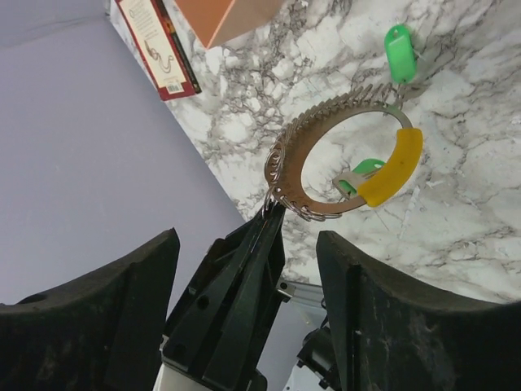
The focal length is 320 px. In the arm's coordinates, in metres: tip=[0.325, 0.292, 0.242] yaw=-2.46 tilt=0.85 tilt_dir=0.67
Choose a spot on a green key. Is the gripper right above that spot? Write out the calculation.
Green key: pixel (399, 45)
Going straight down, the gripper lands at: (465, 73)
Error right in the picture ≈ -0.051 m
Error up in the picture ≈ 0.010 m
Picture right, in the arm's axes = (cos(yaw), sin(yaw)) = (cos(-2.46), sin(-2.46)) = (-0.777, -0.630)
Picture up, in the arm's axes = (-sin(yaw), cos(yaw)) = (0.630, -0.777)
Move = error right * picture right + error up * picture up = -0.051 * (-0.777, -0.630) + 0.010 * (0.630, -0.777) = (0.046, 0.024) m
Target = tip + move = (0.325, 0.292) + (0.046, 0.024) = (0.371, 0.316) m
Distance to move = sqrt(0.046^2 + 0.024^2) = 0.052 m
Lined up (within 0.02 m)? 0.052 >= 0.02, so no
